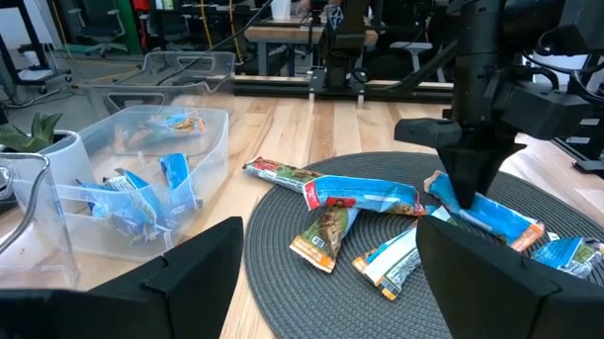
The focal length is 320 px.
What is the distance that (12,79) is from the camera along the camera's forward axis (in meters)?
3.124

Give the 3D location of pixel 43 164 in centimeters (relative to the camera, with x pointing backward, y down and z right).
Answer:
(-24.7, -0.4, -20.1)

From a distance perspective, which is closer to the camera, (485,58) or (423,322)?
(423,322)

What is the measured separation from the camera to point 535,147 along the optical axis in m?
0.511

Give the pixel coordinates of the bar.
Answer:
(498,221)

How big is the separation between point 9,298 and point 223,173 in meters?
0.386

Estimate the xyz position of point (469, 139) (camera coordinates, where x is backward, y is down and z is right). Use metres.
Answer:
(-0.305, -0.028, 0.160)

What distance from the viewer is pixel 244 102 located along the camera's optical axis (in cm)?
68.6

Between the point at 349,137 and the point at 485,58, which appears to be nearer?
the point at 485,58

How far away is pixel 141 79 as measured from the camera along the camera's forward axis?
63.9cm

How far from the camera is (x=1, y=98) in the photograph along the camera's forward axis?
2.934 metres

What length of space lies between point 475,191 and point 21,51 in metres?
4.738

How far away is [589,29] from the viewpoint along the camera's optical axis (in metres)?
0.223

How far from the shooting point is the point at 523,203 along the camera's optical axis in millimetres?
380

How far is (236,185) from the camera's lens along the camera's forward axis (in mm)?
406

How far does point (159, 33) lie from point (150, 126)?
4.084m

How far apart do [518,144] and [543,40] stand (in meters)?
0.111

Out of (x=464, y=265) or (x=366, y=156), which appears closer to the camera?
(x=464, y=265)
